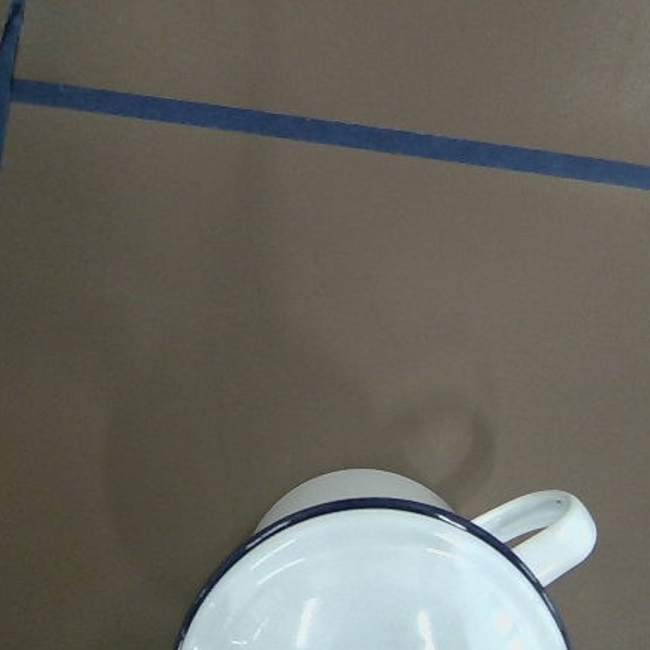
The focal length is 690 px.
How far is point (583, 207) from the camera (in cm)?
28.6
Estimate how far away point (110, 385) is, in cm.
28.7
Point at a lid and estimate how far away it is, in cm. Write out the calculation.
Position in the image: (361, 607)
Endpoints: (195, 607), (547, 607)
Apparent size = 547 - 195 = 352 px
True size ≈ 8.7 cm
Distance = focal length × true size / apparent size = 690 × 8.7 / 352 = 17.1 cm
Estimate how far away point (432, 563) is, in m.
0.166
